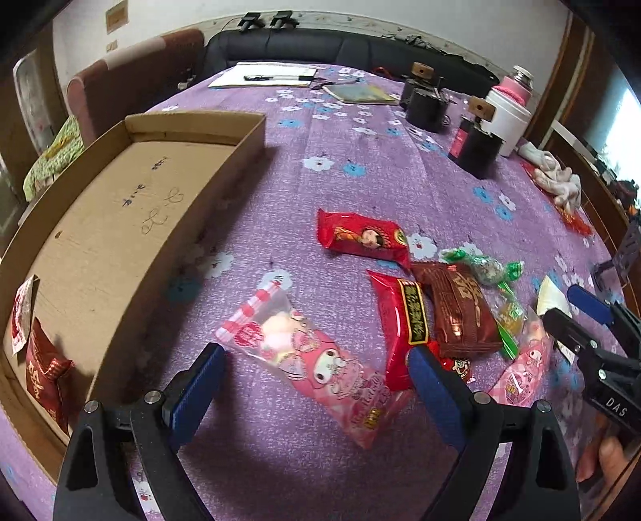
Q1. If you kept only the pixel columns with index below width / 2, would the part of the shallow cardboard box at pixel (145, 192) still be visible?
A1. yes

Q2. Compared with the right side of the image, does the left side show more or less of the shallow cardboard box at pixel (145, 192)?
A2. more

